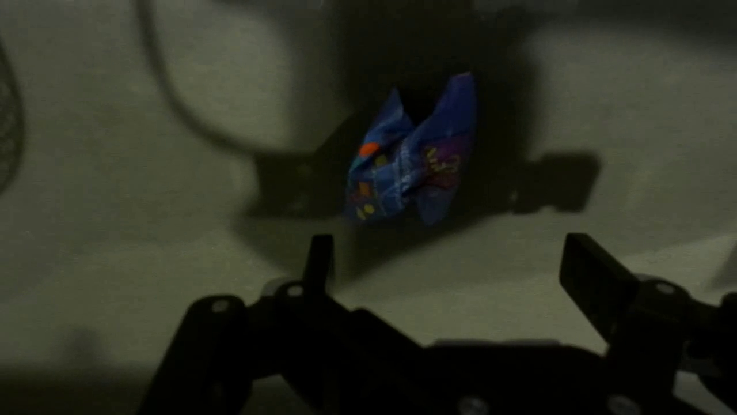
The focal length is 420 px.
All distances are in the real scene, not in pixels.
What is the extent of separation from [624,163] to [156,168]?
218 mm

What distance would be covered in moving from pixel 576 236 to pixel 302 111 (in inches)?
4.68

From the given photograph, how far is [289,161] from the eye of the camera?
196mm

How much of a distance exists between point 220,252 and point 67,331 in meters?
0.141

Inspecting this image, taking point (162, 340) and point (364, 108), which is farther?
point (162, 340)

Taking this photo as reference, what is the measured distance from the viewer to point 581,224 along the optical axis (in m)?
0.217

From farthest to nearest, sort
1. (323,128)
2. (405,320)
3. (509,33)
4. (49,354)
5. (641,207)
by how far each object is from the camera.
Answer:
(49,354) > (405,320) > (641,207) > (323,128) > (509,33)

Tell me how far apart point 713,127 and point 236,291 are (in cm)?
25.4

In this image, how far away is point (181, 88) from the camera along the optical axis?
176 mm

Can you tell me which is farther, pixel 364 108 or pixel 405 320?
pixel 405 320

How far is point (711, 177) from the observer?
198mm

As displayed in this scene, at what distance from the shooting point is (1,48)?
0.167 meters

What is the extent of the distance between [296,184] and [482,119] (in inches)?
3.60

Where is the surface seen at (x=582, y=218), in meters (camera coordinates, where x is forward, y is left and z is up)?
(0.214, -0.107, -0.005)

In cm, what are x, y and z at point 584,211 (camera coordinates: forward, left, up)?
(21.1, -10.7, -0.1)

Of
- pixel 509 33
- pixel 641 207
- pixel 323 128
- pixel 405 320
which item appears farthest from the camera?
pixel 405 320

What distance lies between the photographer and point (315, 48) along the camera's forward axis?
0.539 feet

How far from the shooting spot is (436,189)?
171mm

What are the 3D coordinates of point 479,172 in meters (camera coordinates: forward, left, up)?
(0.198, -0.051, 0.017)

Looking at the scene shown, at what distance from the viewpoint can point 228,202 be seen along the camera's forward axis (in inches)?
8.36

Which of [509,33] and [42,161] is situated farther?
[42,161]

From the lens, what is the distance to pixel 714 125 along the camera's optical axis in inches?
7.15
